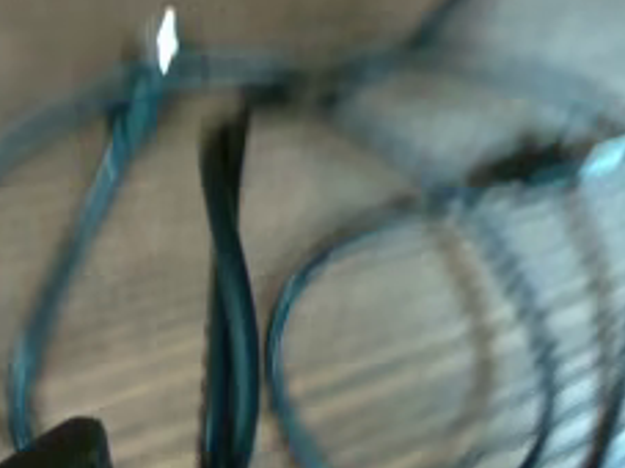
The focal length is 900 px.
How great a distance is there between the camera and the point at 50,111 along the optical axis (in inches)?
6.98

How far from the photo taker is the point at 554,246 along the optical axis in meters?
0.213

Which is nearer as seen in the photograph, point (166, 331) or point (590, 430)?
point (166, 331)

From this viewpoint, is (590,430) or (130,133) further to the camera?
(590,430)

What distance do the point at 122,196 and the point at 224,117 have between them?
26 mm

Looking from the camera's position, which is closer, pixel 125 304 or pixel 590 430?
pixel 125 304

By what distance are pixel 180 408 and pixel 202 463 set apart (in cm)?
1.2

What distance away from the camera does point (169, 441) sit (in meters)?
0.186

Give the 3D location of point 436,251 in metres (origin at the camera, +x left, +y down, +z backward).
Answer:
(-0.029, 0.004, -0.203)

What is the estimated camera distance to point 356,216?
0.197 meters

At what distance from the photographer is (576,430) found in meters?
0.216

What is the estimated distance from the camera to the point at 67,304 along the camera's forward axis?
0.590 feet

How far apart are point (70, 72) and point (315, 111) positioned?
5.0cm

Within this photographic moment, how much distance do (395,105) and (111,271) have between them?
7.0 centimetres

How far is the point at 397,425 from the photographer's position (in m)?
0.201

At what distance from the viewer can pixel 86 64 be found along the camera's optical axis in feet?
0.588

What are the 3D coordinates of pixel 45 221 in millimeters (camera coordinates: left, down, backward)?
(50, -3, -178)

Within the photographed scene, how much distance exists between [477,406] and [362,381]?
3.0 cm

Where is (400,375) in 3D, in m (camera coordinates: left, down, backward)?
(-0.020, 0.031, -0.201)

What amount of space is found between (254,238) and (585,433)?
0.096m

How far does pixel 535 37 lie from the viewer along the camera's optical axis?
21.0 centimetres
